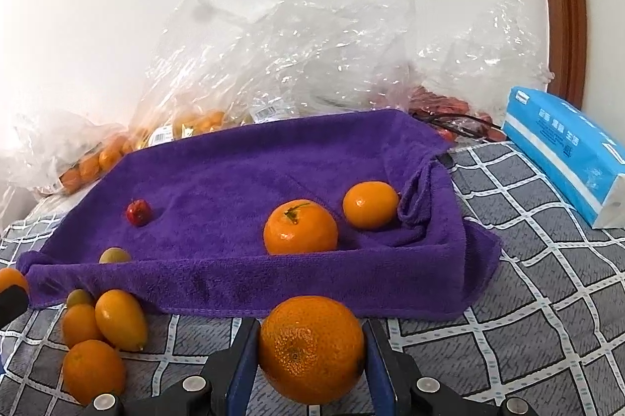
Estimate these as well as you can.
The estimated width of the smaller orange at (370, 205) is thirty-five millimetres.
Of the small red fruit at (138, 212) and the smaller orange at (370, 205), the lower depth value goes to the smaller orange.
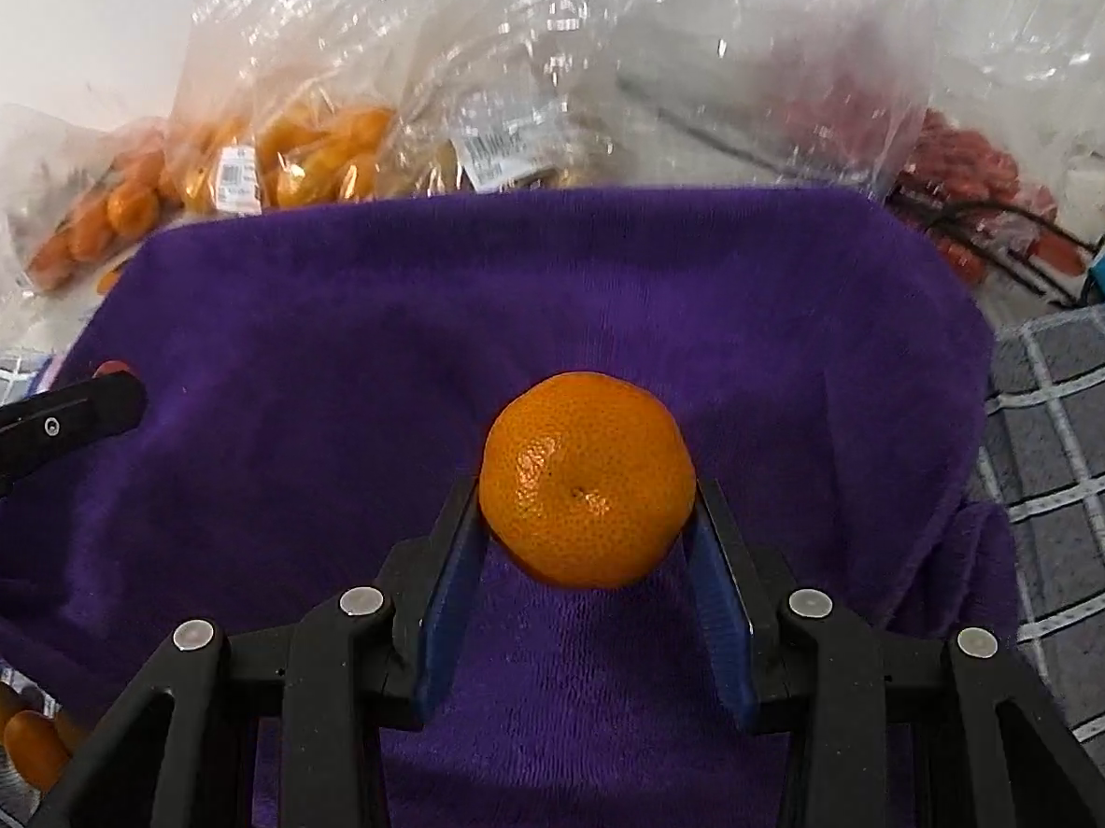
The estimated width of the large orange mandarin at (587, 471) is forty millimetres.
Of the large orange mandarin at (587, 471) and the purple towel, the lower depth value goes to the large orange mandarin.
